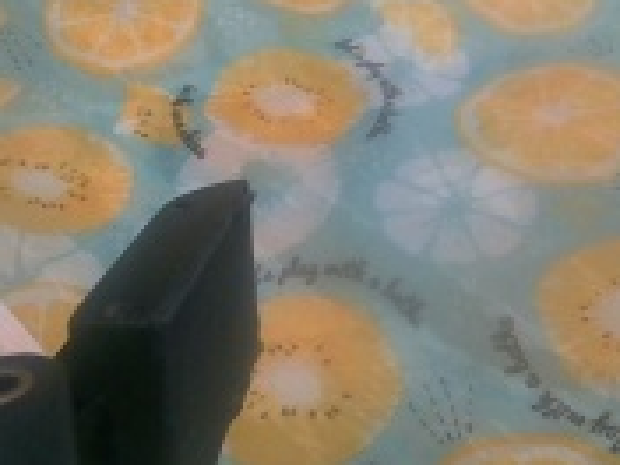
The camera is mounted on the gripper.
which is nearer, the point at <406, 329> or the point at <336, 68>
Answer in JSON.
Answer:
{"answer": "point at <406, 329>"}
How far is it from the point at <128, 459> over to the point at <79, 265> in centimetres? Answer in JSON.
Answer:
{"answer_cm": 12.7}
How far does the point at <389, 184> lie from the point of view of this shot in centimetres? Answer in JSON.
Answer:
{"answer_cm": 20.7}
Let me check the distance from the point at <389, 184> to the point at <163, 304>. (in centimetres) Answer in JSON.
Answer:
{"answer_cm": 13.8}
Work out how far the point at <406, 329> is from the point at <336, 68>. (in centimetres) Answer in JSON.
Answer:
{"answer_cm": 9.5}
Quick one: depth of the point at <459, 149> in centimetres? Answer in JSON.
Answer:
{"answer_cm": 21.2}
How far into the scene is the point at <79, 265>, counting from the camera in centimetres? Answer in JSON.
Answer:
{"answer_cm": 19.6}
Does the gap between the lens and the point at <128, 459> exceed 5 cm? Answer in JSON.
Answer:
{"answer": true}
